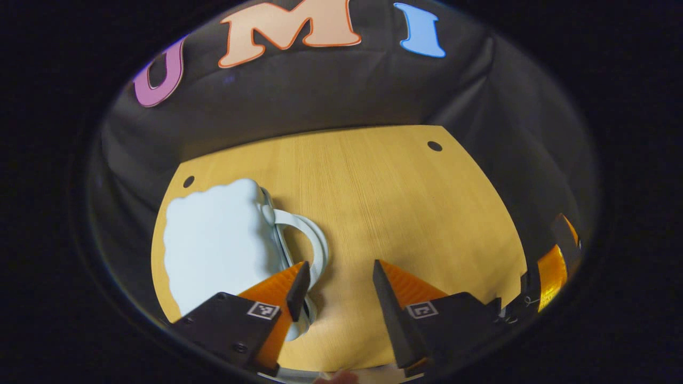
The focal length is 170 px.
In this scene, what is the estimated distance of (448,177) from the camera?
1.417ft

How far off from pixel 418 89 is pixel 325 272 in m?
0.625

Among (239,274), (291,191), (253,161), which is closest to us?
(239,274)

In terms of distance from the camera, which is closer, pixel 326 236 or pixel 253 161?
pixel 326 236

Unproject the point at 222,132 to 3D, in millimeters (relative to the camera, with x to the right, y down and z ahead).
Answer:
(-388, -238, 422)

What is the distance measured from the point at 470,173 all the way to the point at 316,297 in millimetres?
590

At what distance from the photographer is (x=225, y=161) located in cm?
47.3

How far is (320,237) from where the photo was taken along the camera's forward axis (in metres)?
0.281

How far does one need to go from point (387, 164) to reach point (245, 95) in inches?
18.12

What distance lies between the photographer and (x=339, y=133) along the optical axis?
54.1 centimetres

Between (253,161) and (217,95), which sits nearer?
(217,95)

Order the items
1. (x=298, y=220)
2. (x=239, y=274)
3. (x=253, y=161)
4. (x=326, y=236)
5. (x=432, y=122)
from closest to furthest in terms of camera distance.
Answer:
1. (x=239, y=274)
2. (x=298, y=220)
3. (x=326, y=236)
4. (x=253, y=161)
5. (x=432, y=122)

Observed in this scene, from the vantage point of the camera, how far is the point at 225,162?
469 millimetres

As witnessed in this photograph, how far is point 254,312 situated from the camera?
6.0 centimetres

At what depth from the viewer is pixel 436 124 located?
545 mm

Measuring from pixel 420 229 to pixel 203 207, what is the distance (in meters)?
0.429

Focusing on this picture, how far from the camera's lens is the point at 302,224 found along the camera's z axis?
0.895ft

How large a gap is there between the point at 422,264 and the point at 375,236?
0.398 feet

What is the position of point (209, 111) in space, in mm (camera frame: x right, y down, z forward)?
(-391, -284, 330)

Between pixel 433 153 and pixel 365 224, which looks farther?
pixel 433 153

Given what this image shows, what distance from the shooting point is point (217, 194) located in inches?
9.32

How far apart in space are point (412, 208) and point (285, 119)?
0.453 metres

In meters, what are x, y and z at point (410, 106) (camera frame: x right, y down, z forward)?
(0.232, -0.342, 0.466)
